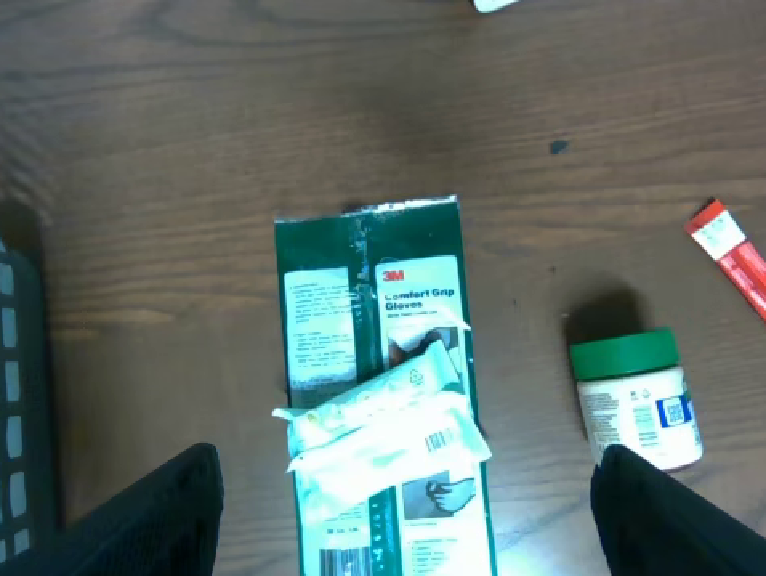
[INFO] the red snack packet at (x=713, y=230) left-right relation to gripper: Right
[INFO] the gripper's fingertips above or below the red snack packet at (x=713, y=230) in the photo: Below
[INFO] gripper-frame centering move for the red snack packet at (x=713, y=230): 23.0 cm right / 5.7 cm down
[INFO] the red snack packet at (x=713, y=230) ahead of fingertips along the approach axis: 29.3 cm
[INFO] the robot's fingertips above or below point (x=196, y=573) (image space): Above
